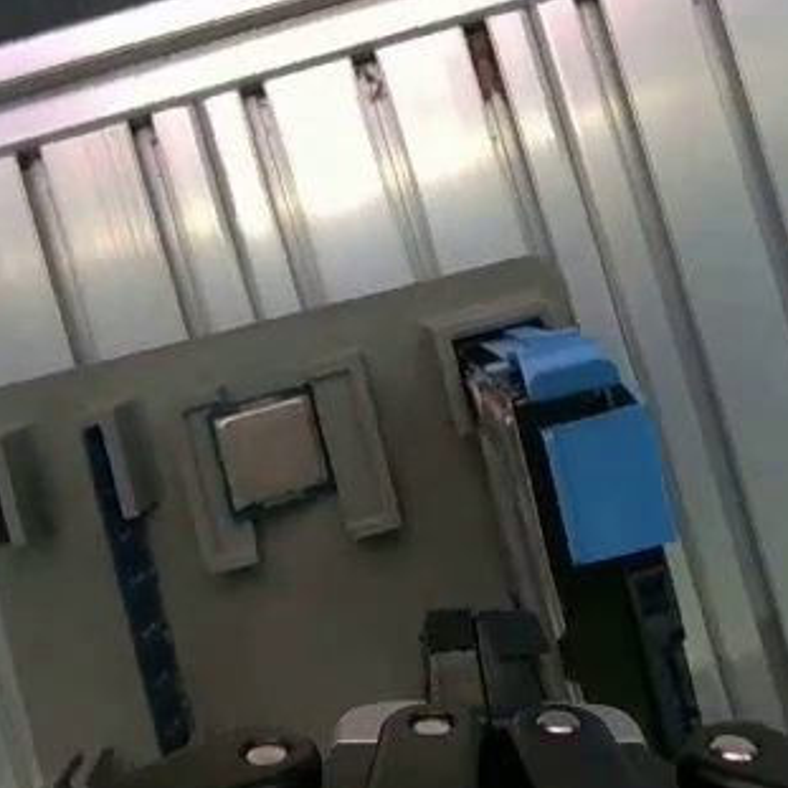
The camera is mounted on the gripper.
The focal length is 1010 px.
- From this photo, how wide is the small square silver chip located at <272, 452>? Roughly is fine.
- 0.03 meters.
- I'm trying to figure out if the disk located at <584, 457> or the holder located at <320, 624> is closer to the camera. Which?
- The disk.
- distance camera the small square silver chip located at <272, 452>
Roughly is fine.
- 0.32 meters.
